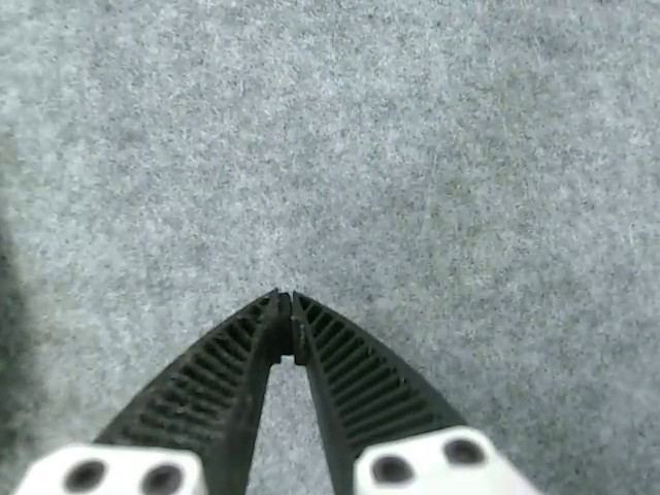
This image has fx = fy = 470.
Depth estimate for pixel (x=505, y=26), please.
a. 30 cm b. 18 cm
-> b
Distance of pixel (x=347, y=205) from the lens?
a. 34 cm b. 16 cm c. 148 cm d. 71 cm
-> b
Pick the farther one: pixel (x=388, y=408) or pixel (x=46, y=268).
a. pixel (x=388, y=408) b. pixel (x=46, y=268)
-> b
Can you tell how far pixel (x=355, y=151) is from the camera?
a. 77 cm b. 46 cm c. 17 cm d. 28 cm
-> c
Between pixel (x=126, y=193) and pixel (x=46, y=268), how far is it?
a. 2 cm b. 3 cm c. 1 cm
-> b
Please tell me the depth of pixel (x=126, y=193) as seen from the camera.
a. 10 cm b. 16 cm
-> b
